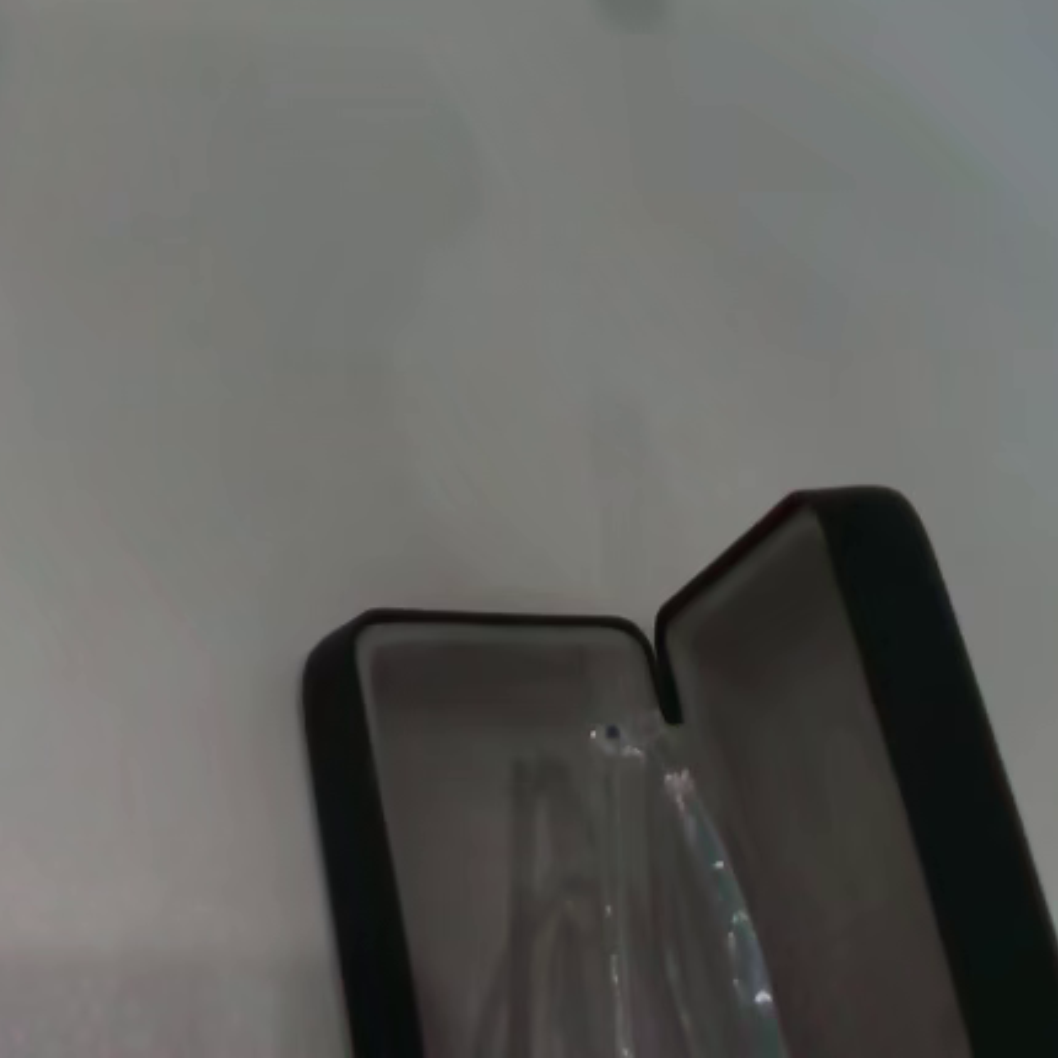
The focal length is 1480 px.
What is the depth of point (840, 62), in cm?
38.5
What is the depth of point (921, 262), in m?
0.371
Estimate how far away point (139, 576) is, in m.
0.204
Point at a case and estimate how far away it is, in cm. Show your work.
Location: (808, 675)
Endpoints: (324, 864), (999, 765)
Apparent size = √((999 - 324)² + (864 - 765)²) = 682 px
True size ≈ 8.7 cm
Depth = focal length × true size / apparent size = 1480 × 8.7 / 682 = 18.9 cm
